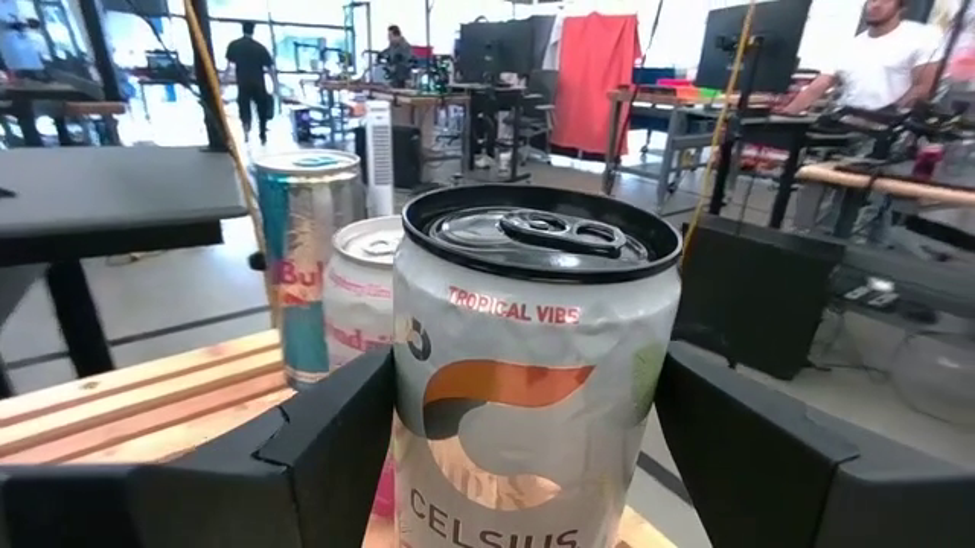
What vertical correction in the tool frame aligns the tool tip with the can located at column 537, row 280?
up by 0.027 m

